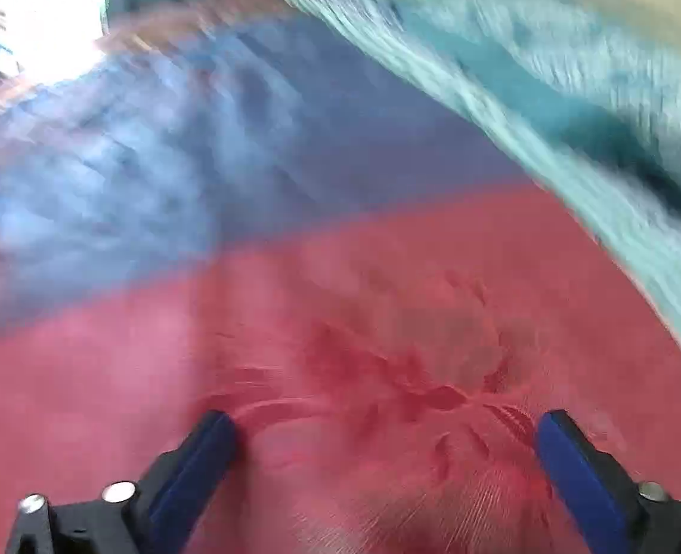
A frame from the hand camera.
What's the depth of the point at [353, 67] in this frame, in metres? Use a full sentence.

In this image, the depth of the point at [353, 67] is roughly 0.450 metres.

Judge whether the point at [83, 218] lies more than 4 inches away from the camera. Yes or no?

yes

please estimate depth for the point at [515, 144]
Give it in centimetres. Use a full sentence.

Relative to the camera, the point at [515, 144] sits at a depth of 31.4 centimetres.

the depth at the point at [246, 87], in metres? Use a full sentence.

Looking through the camera, the point at [246, 87] is about 0.394 metres away.

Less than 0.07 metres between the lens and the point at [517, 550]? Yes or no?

no

